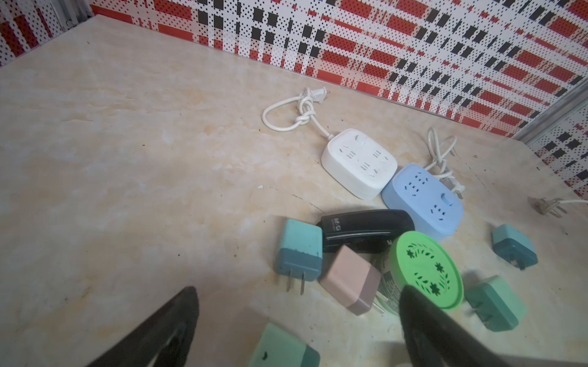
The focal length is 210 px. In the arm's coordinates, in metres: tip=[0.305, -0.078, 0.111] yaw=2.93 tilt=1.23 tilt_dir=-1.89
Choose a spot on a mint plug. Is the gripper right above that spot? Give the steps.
Mint plug: pixel (283, 346)
Going straight down, the gripper lands at: (267, 332)
Error right in the image ≈ 0.011 m
Error up in the image ≈ -0.008 m
Image right, in the arm's axes = (cos(yaw), sin(yaw)) = (cos(2.93), sin(2.93)) = (-0.978, 0.210)
Image up, in the arm's axes = (-sin(yaw), cos(yaw)) = (-0.210, -0.978)
Move = error right × image right + error up × image up = 0.011 × (-0.978, 0.210) + (-0.008) × (-0.210, -0.978) = (-0.009, 0.010) m
Goal = tip + move = (0.305, -0.078) + (-0.009, 0.010) = (0.296, -0.068) m
Distance to move = √((-0.009)² + 0.010²) = 0.013 m
Lined up (within 0.02 m)? 0.013 < 0.02, so yes
